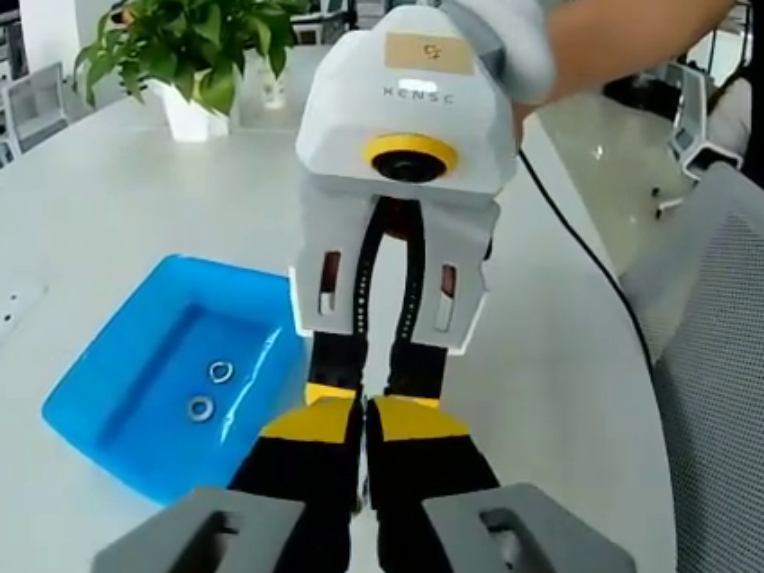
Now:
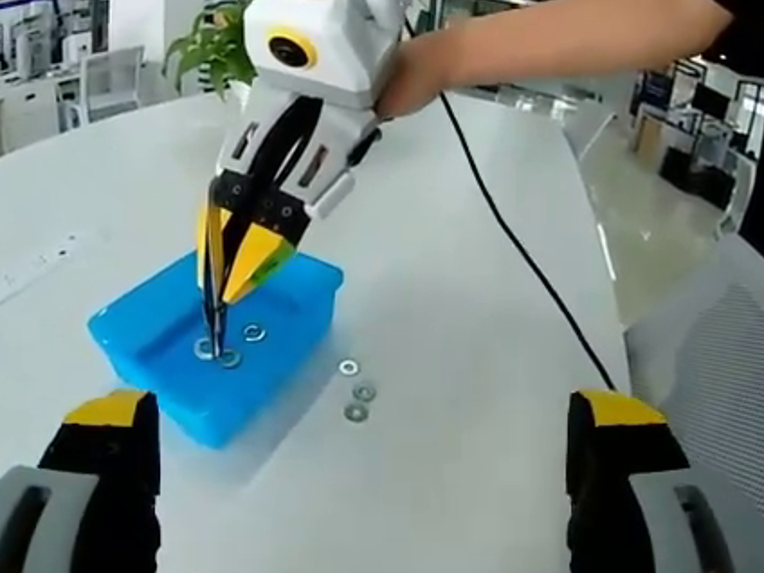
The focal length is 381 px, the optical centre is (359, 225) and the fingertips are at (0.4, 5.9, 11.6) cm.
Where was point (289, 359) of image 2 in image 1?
[262, 396]
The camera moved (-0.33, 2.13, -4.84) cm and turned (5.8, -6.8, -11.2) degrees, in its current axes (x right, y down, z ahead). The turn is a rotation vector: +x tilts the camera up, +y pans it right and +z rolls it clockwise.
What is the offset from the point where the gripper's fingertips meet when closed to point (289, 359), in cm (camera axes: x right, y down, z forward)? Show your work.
Same point in image 1: (262, 396)
Lens distortion: too large to triangulate
Depth by eye ≈ 25.6 cm
Right of the camera ≈ -5.0 cm
Down from the camera ≈ 9.5 cm
From the fingertips = (right, down, depth) - fingertips = (-5.0, 9.5, 25.6) - (0.4, 5.9, 11.6) = (-5.4, 3.6, 14.0) cm
Would closing now pinch that exact spot? no
